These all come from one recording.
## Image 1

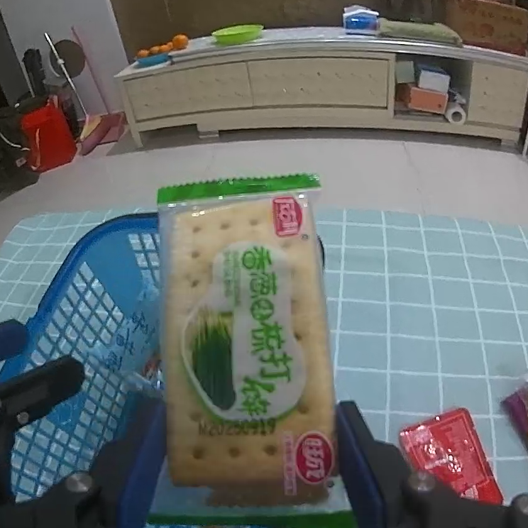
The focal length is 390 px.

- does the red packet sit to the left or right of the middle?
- Right.
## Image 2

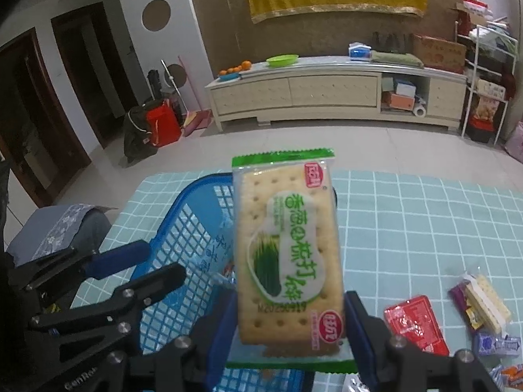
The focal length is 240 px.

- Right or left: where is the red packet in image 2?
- Right.
